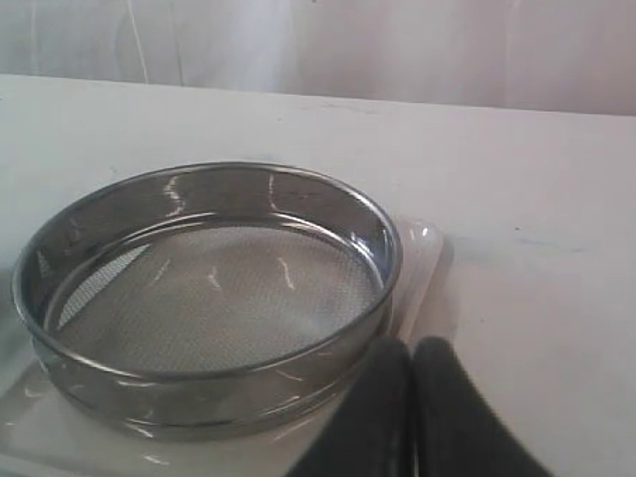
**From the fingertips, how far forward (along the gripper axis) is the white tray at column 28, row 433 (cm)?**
17.9 cm.

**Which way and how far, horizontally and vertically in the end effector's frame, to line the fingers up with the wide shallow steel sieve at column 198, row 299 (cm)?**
11.9 cm to the left / 12.4 cm down.

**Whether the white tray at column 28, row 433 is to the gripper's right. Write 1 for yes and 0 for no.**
0

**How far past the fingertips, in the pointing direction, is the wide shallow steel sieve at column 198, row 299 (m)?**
0.274 m.

